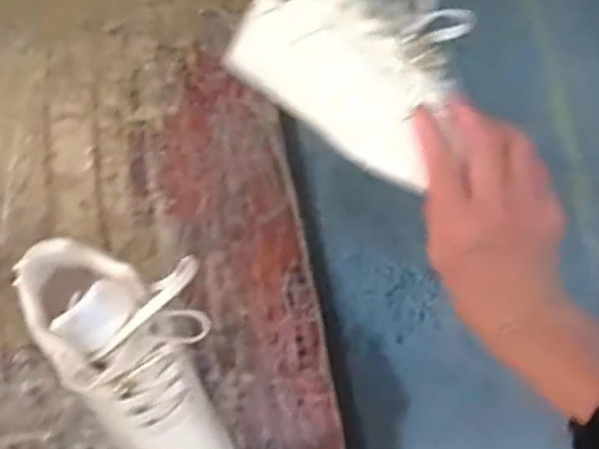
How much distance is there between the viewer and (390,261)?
71.3cm

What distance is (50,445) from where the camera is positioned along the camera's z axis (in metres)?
0.564

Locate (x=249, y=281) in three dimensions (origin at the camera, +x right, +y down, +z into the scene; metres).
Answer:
(-0.052, 0.054, 0.640)

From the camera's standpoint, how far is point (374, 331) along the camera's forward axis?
2.249 feet

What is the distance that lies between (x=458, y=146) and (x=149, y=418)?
30.8 centimetres

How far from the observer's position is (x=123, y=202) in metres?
0.643

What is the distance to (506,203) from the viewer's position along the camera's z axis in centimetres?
42.9

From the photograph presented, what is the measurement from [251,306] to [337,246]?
125 mm

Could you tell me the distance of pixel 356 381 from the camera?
67.7 centimetres

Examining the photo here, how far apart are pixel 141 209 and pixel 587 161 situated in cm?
48.0

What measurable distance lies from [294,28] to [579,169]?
406 millimetres

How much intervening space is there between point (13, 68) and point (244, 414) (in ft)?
1.405

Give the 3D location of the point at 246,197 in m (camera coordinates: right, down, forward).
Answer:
(-0.057, -0.027, 0.660)

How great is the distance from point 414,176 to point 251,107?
0.909 ft

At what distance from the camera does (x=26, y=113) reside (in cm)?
65.6

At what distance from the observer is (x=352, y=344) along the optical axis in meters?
0.677

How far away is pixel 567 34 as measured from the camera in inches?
33.07

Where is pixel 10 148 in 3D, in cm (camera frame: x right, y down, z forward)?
(-29.7, -7.8, 64.2)
